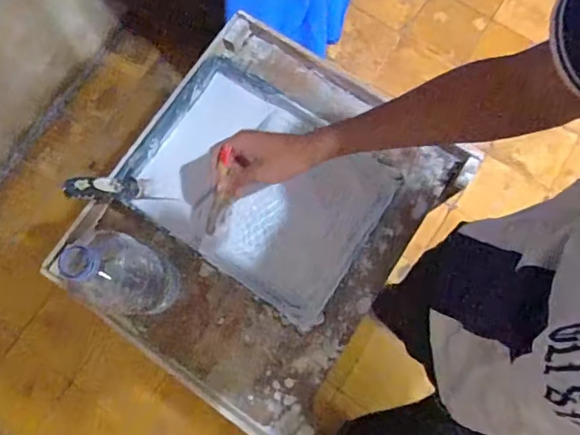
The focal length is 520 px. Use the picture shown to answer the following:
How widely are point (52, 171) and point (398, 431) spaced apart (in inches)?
46.28

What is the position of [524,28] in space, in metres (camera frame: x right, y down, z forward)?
(0.742, -0.602, 1.666)

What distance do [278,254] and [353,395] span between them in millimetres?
771

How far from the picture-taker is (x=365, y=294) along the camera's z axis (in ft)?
2.609

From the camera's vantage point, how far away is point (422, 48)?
168.8 cm

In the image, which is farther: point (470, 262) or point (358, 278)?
point (358, 278)

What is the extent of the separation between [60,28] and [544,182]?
1506 mm

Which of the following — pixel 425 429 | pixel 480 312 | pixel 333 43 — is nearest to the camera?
pixel 480 312

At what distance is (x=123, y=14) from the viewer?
1448 millimetres

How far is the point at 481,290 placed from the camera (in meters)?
0.552

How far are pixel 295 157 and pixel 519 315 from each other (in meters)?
0.289

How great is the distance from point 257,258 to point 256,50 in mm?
351

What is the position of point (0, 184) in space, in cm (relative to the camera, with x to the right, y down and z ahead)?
(-84.7, -9.7, 145.7)

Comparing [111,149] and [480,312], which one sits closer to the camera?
[480,312]

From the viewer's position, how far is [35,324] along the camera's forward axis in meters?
1.475

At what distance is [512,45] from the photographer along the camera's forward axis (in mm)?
1711

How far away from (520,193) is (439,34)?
1.872ft

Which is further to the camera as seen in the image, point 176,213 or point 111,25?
point 111,25

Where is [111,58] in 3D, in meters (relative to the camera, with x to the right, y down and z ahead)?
(-0.548, -0.485, 1.525)

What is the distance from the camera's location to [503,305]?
0.520 m

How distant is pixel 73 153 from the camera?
5.118 ft

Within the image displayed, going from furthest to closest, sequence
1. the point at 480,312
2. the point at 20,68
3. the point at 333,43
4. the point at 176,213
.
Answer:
the point at 333,43 > the point at 20,68 > the point at 176,213 > the point at 480,312

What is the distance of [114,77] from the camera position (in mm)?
1556
